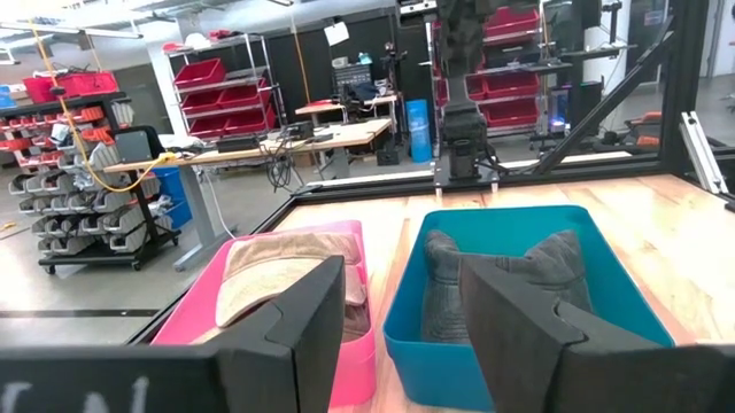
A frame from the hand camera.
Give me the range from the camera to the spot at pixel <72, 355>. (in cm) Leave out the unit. 3.5
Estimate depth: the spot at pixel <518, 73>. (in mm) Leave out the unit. 3616
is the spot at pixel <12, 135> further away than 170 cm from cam Yes.
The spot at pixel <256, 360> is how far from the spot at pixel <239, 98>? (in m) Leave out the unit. 4.631
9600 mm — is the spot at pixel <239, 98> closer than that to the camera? Yes.
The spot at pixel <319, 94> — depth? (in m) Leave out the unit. 4.374
